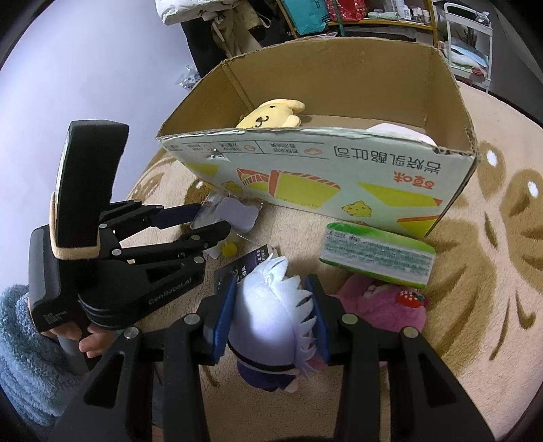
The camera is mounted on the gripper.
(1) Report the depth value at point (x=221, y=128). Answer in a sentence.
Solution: Looking through the camera, point (x=221, y=128) is about 24.1 cm away.
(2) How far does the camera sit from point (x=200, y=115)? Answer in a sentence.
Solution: From the lens, point (x=200, y=115) is about 20.8 cm away.
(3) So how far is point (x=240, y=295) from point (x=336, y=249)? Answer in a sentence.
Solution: Point (x=240, y=295) and point (x=336, y=249) are 6.5 cm apart.
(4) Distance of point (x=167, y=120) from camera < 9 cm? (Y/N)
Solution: N
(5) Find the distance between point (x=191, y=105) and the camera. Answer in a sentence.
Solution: Seen from the camera, point (x=191, y=105) lies at a depth of 19.2 cm.
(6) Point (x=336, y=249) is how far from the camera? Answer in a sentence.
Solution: In this image, the depth of point (x=336, y=249) is roughly 12.8 cm.
